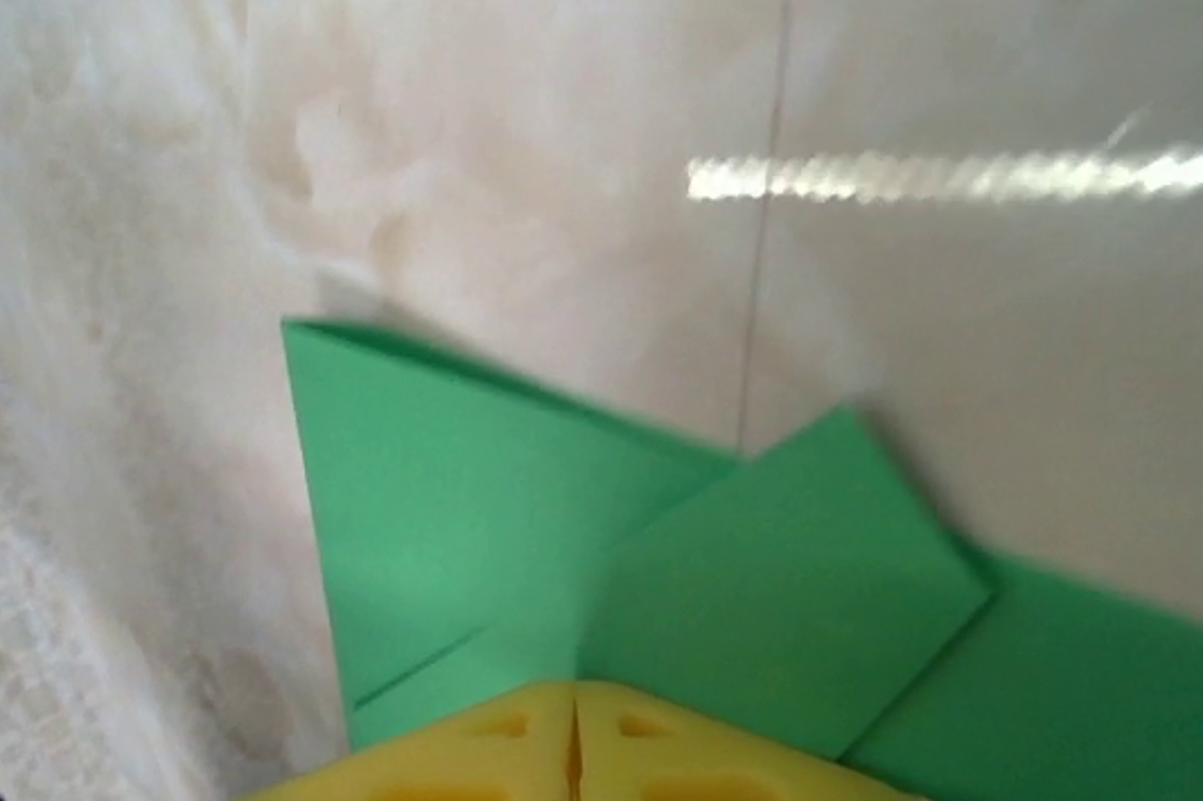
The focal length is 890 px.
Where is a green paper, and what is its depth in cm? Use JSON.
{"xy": [797, 590], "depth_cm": 7.0}
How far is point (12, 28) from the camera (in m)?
0.151
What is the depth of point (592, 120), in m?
0.072
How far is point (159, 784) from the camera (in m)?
0.225
